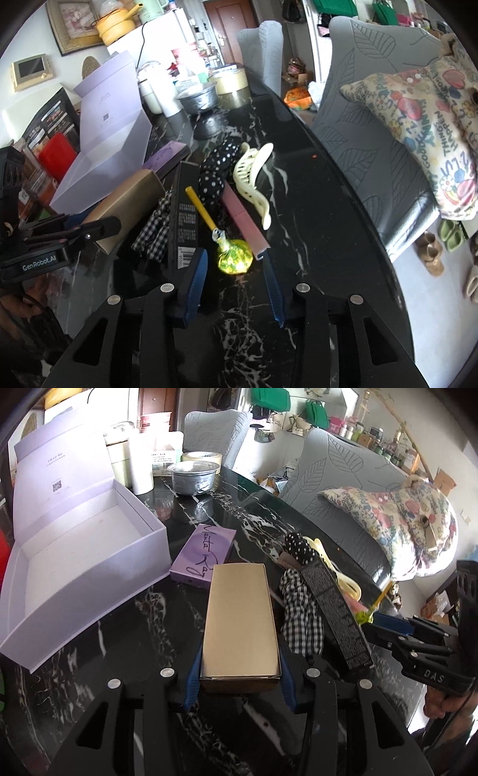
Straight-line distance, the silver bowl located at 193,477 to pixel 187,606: 224 millimetres.
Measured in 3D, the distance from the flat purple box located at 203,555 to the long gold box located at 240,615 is 106 millimetres.
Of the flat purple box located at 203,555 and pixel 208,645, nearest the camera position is pixel 208,645.
